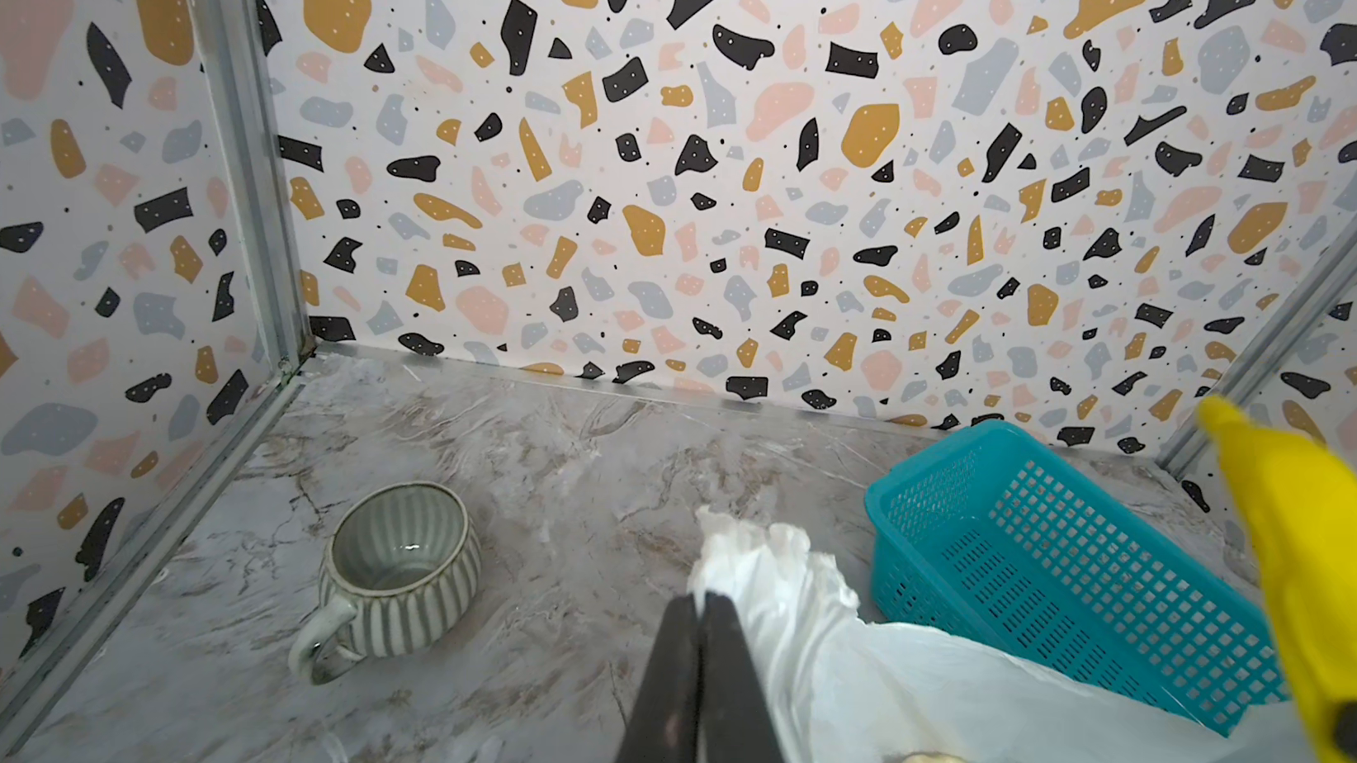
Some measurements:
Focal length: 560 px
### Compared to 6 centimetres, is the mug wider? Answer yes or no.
yes

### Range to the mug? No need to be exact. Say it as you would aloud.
forty-three centimetres

